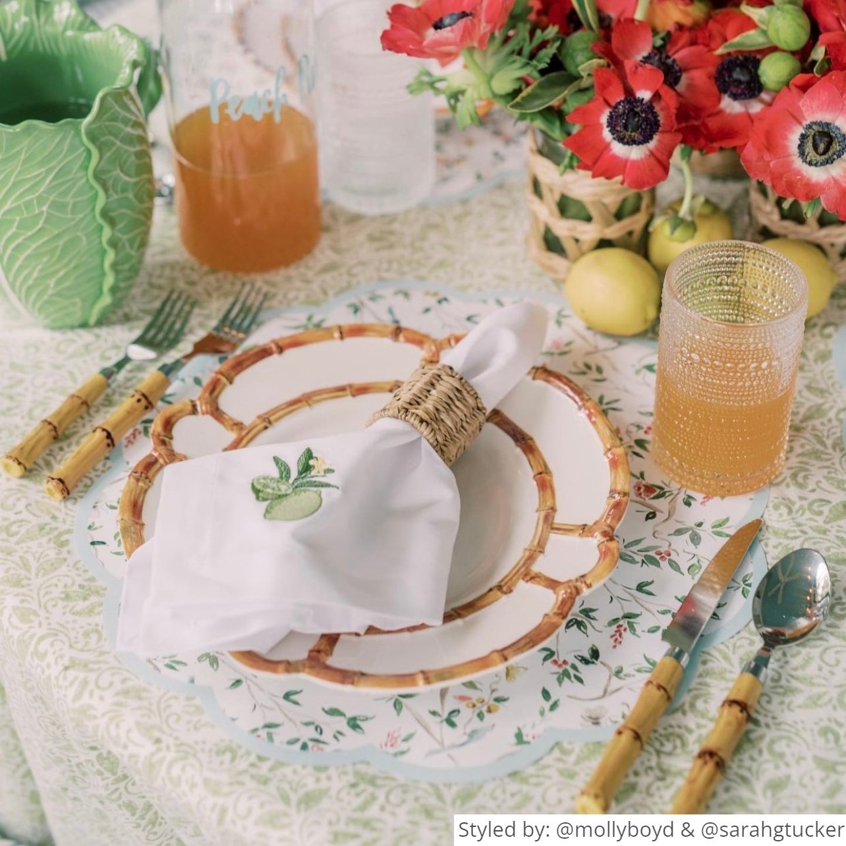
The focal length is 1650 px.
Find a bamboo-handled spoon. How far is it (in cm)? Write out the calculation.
Pixel: (777, 625)
Edge pixels: (682, 813), (815, 551)
Apparent size = √((815 - 682)² + (813 - 551)²) = 294 px
Real size ≈ 15.3 cm
Distance from the camera = focal length · real size / apparent size = 1650 · 15.3 / 294 = 85.9 cm
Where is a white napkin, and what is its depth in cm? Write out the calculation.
Pixel: (316, 530)
Edge pixels: (116, 645), (543, 340)
Apparent size = √((543 - 116)² + (645 - 340)²) = 525 px
Real size ≈ 27.2 cm
Distance from the camera = focal length · real size / apparent size = 1650 · 27.2 / 525 = 85.5 cm
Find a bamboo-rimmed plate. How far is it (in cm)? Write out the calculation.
Pixel: (500, 485)
Edge pixels: (174, 404), (610, 569)
Apparent size = √((610 - 174)² + (569 - 404)²) = 466 px
Real size ≈ 26.4 cm
Distance from the camera = focal length · real size / apparent size = 1650 · 26.4 / 466 = 93.5 cm
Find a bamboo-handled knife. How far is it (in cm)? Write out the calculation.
Pixel: (664, 673)
Edge pixels: (588, 812), (753, 520)
Apparent size = √((753 - 588)² + (812 - 520)²) = 335 px
Real size ≈ 16.9 cm
Distance from the camera = focal length · real size / apparent size = 1650 · 16.9 / 335 = 83.2 cm
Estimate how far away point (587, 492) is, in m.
0.92
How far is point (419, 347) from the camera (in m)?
1.03
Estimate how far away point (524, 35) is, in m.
0.98
